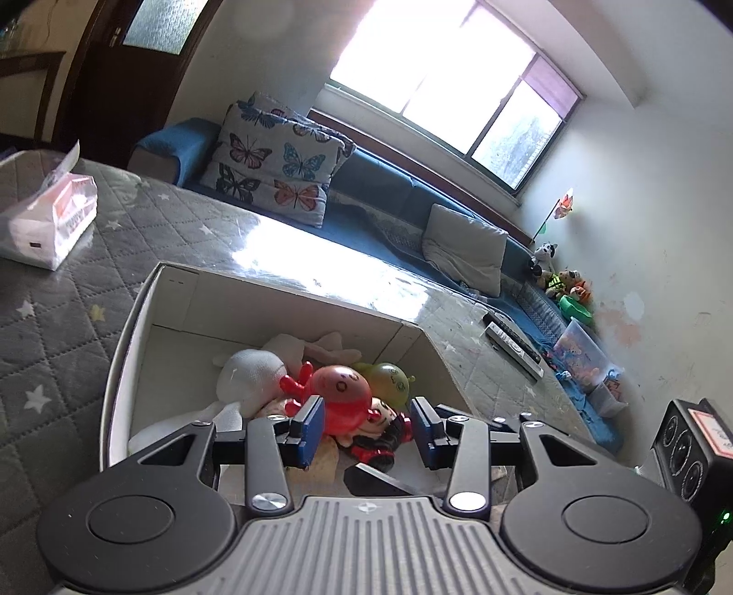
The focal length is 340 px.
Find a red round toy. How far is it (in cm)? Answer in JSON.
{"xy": [344, 391], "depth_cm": 21.9}
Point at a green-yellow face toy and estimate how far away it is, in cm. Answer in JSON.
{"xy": [388, 381], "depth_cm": 30.6}
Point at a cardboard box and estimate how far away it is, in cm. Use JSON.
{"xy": [189, 315], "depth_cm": 27.1}
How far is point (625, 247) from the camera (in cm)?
184.4
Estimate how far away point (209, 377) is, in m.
0.260
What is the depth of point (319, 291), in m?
0.466
